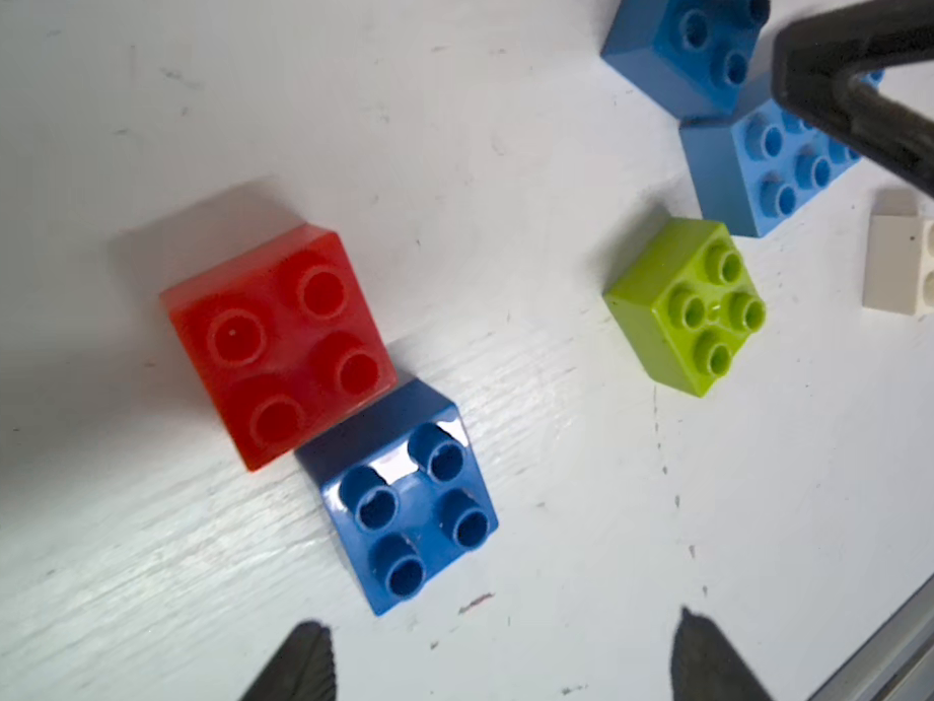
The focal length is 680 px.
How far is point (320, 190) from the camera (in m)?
0.140
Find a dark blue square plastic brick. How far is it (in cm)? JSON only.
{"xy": [394, 469], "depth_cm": 13.6}
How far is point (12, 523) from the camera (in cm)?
11.9
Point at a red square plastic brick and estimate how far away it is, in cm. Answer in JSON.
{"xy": [273, 317], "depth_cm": 11.9}
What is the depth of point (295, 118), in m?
0.135
